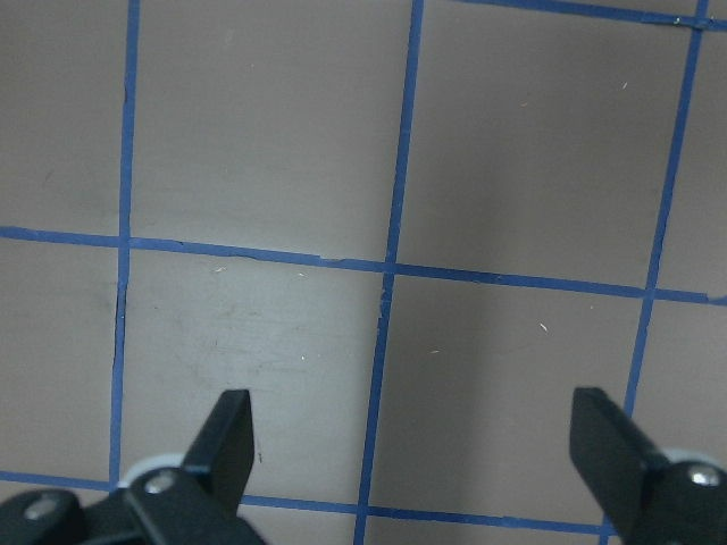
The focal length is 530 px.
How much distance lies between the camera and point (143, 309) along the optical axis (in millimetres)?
488

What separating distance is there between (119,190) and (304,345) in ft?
0.71

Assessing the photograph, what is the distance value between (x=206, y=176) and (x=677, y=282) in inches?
17.28

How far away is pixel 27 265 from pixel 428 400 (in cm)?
38.8

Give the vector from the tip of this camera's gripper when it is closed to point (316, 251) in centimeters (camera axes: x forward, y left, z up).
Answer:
(32.3, 6.3, 5.6)

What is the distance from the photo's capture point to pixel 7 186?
47.2 cm

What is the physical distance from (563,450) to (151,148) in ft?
1.55

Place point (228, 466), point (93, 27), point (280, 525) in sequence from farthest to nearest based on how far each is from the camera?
point (280, 525)
point (93, 27)
point (228, 466)

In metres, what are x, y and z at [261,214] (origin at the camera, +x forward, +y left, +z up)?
(0.477, 0.100, 0.051)

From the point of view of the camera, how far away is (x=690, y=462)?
0.10m

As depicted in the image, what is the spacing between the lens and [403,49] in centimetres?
45.9

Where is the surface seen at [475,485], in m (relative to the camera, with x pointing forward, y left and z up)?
(0.514, -0.099, -0.208)

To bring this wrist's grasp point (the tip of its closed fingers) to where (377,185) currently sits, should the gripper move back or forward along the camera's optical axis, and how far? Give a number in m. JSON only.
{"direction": "forward", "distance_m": 0.315}

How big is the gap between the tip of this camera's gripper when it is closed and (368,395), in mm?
352

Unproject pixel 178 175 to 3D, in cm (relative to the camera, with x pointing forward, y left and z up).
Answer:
(47.2, 17.2, 8.5)

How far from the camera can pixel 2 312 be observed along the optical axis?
48.7cm

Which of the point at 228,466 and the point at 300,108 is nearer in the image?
the point at 228,466

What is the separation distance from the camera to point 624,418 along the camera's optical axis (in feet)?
0.41

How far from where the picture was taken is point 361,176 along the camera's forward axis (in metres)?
0.47

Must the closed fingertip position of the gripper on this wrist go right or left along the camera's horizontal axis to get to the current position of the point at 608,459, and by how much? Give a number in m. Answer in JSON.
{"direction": "right", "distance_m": 0.042}

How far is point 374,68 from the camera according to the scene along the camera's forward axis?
461 mm

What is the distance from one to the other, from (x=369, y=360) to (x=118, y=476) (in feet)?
0.88

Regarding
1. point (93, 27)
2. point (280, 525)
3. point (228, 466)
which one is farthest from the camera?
point (280, 525)

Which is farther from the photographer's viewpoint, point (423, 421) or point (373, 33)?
point (423, 421)

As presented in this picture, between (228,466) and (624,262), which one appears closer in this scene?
(228,466)

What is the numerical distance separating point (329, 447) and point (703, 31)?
1.649ft

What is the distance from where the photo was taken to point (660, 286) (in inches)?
19.23
